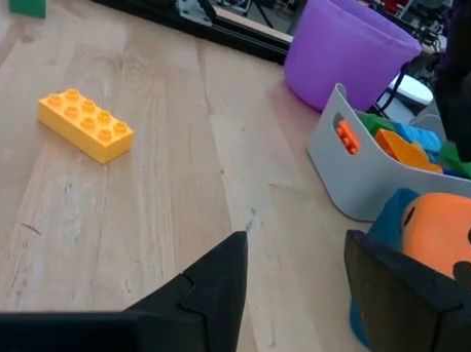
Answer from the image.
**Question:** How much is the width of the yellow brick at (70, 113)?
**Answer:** 3.5 cm

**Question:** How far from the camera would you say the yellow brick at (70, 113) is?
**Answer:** 24.5 cm

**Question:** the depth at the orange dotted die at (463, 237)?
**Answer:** 21.8 cm

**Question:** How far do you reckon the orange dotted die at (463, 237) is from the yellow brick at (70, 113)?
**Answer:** 28.9 cm

